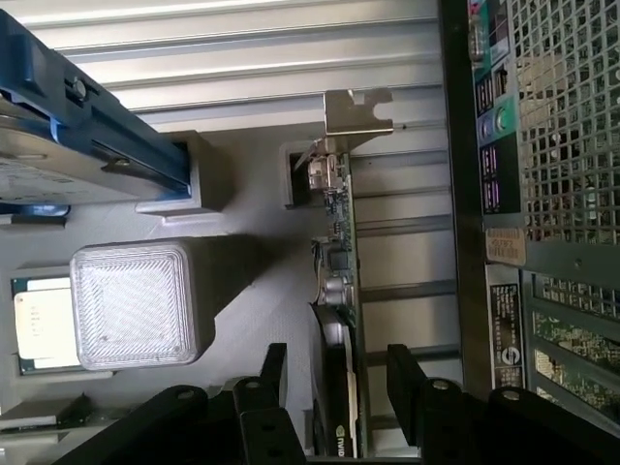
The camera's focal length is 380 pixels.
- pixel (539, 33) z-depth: 15.0 cm
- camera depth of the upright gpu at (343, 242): 15.4 cm
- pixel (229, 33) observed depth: 22.6 cm
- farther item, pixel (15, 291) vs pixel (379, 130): Pixel (15, 291)
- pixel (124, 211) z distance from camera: 21.9 cm
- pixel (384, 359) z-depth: 22.8 cm
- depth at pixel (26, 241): 22.0 cm
